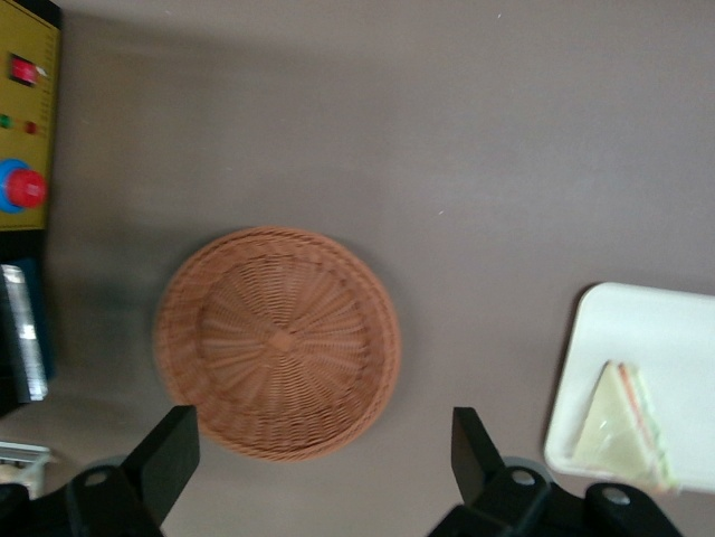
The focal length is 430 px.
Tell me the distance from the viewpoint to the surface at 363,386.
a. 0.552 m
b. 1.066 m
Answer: a. 0.552 m
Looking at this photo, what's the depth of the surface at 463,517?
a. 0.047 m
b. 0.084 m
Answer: b. 0.084 m
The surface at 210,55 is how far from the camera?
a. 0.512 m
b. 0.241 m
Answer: a. 0.512 m
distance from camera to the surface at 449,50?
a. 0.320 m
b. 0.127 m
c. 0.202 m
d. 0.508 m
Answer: d. 0.508 m
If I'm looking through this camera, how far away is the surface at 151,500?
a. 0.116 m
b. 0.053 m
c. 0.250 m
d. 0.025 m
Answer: a. 0.116 m
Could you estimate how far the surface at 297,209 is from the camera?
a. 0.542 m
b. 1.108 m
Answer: a. 0.542 m
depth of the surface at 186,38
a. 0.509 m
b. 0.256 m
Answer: a. 0.509 m
